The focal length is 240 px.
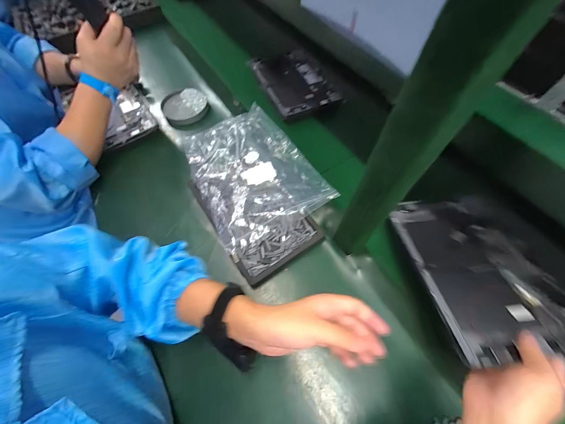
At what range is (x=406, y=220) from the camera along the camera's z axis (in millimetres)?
420

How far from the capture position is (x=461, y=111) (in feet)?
0.539

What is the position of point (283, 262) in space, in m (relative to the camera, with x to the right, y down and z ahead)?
(0.001, 0.083, 0.404)

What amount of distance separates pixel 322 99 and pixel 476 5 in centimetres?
51.1

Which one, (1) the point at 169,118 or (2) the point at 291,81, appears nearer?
(1) the point at 169,118

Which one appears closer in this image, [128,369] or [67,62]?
[128,369]

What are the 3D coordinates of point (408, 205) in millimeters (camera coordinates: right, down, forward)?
(226, -11, 435)

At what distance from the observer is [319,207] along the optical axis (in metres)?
0.456

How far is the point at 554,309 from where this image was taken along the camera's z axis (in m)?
0.296

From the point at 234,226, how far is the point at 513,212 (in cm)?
47.7

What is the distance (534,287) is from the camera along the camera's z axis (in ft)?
1.035

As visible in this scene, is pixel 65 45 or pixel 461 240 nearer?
pixel 461 240

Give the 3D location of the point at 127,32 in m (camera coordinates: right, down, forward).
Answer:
(-0.288, -0.331, 0.450)

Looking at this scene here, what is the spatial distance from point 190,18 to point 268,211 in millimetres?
766

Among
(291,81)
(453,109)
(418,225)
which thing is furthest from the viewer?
(291,81)

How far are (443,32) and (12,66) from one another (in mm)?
787

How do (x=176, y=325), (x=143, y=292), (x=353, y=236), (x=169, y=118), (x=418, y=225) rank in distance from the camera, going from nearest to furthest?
(x=143, y=292) < (x=176, y=325) < (x=353, y=236) < (x=418, y=225) < (x=169, y=118)

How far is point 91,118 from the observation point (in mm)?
496

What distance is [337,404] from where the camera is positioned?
32.9 centimetres

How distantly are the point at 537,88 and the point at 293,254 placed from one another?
822mm

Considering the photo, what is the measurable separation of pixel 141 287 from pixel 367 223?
0.949 ft

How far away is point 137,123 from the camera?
21.77 inches

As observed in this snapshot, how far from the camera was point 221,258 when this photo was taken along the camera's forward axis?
1.429 feet
